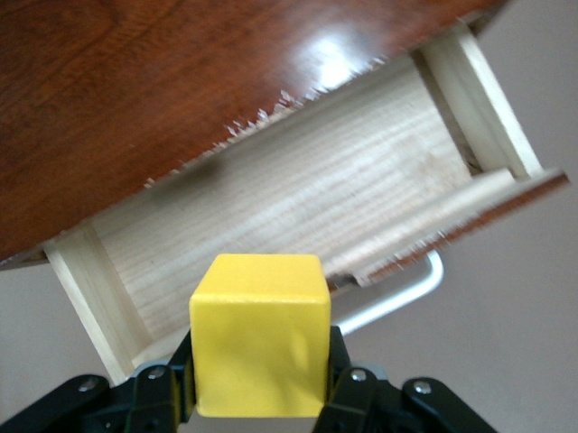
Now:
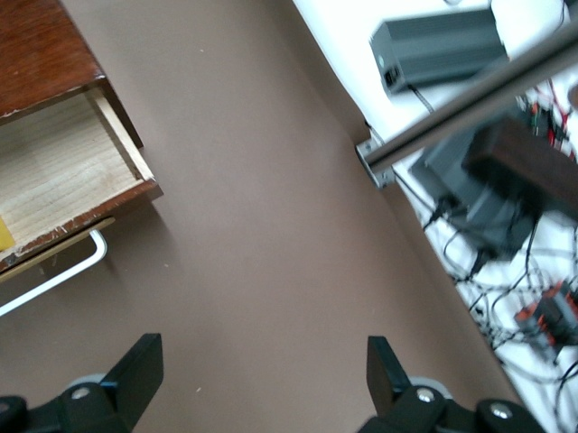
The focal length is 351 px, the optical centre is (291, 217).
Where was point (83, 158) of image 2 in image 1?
[396, 131]
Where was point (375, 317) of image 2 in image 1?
out of view
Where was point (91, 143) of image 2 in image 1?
[407, 109]
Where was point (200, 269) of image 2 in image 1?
[478, 283]
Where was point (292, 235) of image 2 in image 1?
out of view
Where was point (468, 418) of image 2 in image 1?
on the gripper
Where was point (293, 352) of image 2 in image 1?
out of view
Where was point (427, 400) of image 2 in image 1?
on the gripper
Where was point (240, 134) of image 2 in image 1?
[545, 94]
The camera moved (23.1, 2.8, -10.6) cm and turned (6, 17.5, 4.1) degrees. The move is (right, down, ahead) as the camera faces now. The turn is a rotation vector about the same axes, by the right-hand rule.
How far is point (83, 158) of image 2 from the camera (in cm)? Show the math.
Same point in image 1: (396, 131)
Lens distortion: small
With the camera's turn undone = (396, 131) rotated by (-6, -17.5, -4.1) degrees = (280, 169)
Disparity in x = 280 − 83 = 197 px
Pixels from centre = 280 − 291 = -11 px
Depth = (focal length × move right − pixels from centre × move ahead) / disparity = (351 × 23.1 − (-11) × (-10.6)) / 197 = (8108.1 − 116.6) / 197 = 7991.5 / 197 = 40.6 cm
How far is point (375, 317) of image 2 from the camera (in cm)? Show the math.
Same point in image 1: out of view, so can't triangulate
Depth by eye ≈ 59.3 cm
